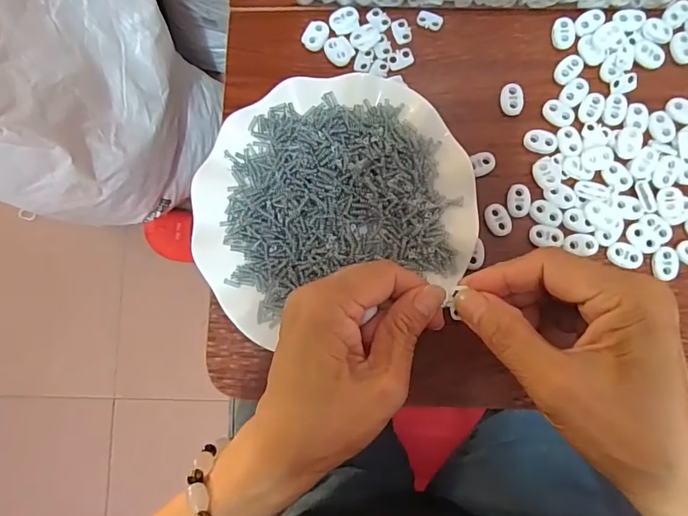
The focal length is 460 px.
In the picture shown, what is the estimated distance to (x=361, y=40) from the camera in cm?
33.5

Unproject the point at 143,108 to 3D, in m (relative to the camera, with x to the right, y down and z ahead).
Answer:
(-0.272, -0.204, 0.636)

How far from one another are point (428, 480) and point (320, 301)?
36.4 centimetres

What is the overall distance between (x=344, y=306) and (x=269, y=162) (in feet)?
0.484

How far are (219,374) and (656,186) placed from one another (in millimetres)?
326

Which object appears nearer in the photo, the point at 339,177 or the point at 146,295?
the point at 339,177

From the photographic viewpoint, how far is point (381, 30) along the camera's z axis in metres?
0.336

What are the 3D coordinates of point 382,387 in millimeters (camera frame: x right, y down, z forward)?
(18, 59, 205)

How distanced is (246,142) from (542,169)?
0.668ft

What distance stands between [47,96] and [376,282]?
19.71 inches

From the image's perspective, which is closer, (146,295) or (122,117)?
(122,117)

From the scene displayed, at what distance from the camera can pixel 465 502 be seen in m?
0.434

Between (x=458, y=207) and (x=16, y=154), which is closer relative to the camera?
(x=458, y=207)

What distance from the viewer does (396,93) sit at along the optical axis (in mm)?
309

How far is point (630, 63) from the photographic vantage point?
0.308 m

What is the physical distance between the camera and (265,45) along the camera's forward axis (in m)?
0.345

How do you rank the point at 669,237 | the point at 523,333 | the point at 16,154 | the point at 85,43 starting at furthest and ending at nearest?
the point at 85,43
the point at 16,154
the point at 669,237
the point at 523,333

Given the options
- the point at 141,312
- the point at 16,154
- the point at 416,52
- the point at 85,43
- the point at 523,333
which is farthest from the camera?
the point at 141,312

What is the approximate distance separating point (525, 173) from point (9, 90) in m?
0.512

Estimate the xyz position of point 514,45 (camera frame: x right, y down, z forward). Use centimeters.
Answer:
(12.7, -15.7, 33.2)

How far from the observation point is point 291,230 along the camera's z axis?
311 millimetres

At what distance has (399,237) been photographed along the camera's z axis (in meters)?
0.303

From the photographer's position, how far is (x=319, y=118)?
314 mm
